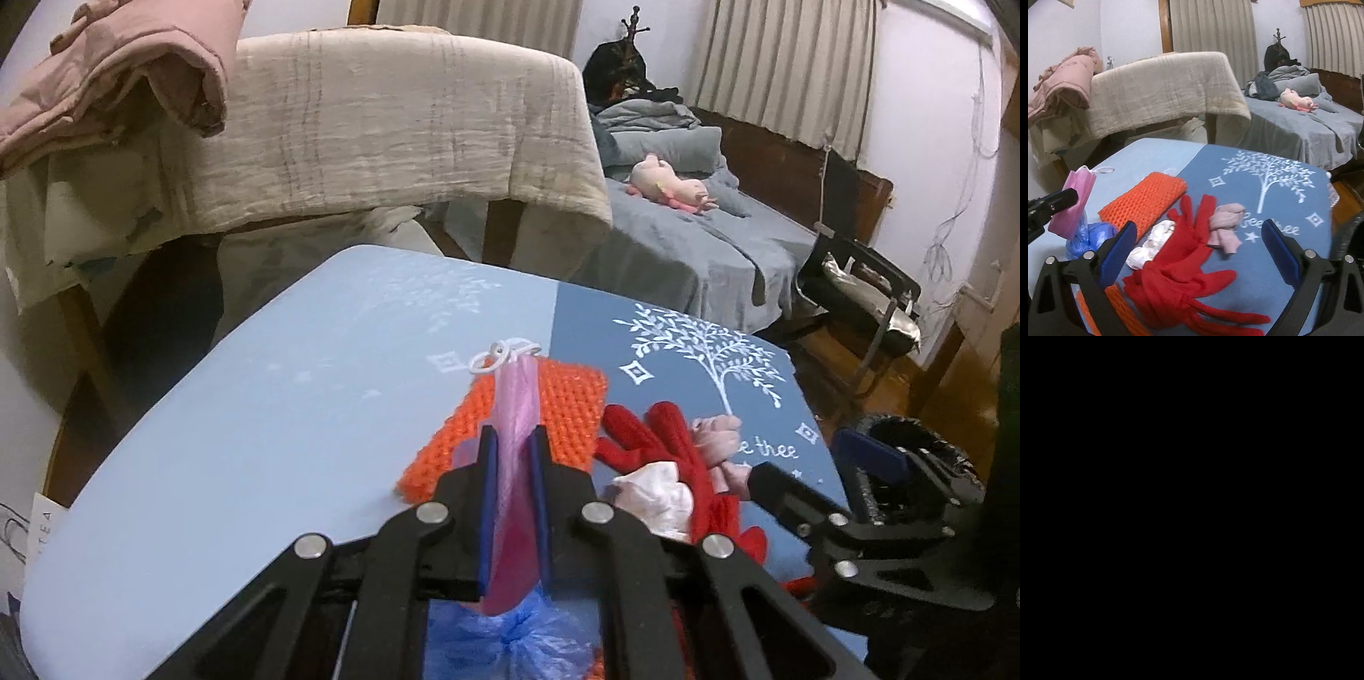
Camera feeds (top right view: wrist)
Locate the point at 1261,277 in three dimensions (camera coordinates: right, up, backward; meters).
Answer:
(0.074, -0.123, -0.137)

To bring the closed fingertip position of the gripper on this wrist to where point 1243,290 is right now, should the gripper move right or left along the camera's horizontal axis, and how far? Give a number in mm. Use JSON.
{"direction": "right", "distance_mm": 47}

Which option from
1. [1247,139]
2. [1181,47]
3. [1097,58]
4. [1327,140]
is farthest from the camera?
[1181,47]

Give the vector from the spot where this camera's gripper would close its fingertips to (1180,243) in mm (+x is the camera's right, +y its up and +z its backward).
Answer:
(-21, -38, -31)

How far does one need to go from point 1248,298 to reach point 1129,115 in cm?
65.8

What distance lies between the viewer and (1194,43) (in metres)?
1.92

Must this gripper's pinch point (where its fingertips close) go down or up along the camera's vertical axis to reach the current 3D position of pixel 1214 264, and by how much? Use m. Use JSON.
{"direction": "down", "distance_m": 0.070}

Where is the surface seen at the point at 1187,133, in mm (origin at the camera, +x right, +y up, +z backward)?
(-106, 424, -1910)

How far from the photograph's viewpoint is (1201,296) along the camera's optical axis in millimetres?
126

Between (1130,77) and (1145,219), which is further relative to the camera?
(1130,77)

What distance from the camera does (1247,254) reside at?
16.6cm

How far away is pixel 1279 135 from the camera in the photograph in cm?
76.7

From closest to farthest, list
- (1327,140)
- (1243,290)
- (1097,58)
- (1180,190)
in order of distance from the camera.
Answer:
(1243,290) < (1180,190) < (1097,58) < (1327,140)

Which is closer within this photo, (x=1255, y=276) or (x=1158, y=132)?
(x=1255, y=276)

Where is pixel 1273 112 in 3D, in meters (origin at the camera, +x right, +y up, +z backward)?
(0.482, 0.352, -0.869)

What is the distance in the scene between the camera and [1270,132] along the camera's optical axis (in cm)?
84.6

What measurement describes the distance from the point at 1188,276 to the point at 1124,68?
66.1cm

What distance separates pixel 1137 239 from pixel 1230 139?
0.58m

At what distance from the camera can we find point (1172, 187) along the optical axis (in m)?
0.26

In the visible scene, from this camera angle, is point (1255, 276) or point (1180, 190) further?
point (1180, 190)

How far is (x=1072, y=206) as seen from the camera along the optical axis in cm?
13.2

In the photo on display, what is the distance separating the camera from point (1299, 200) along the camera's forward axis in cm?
22.5

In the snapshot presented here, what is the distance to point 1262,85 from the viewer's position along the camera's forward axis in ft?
4.50

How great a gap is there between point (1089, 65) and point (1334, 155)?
1.37 m

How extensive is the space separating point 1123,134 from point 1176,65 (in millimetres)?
1764

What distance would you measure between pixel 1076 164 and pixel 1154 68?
1154 millimetres

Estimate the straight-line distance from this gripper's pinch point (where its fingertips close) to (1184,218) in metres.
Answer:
0.08
